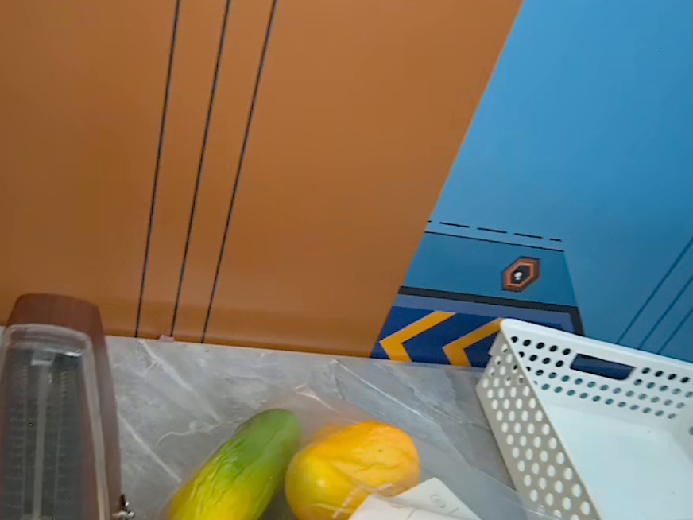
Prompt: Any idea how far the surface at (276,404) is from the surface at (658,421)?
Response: 0.443 m

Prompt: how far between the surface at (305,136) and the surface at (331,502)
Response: 0.293 m

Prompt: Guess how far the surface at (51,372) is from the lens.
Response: 0.205 m

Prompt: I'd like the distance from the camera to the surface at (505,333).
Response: 0.591 m

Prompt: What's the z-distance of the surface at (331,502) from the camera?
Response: 0.323 m

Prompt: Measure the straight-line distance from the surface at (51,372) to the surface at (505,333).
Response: 0.477 m

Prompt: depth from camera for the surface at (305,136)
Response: 0.487 m

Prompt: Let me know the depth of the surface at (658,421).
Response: 0.673 m

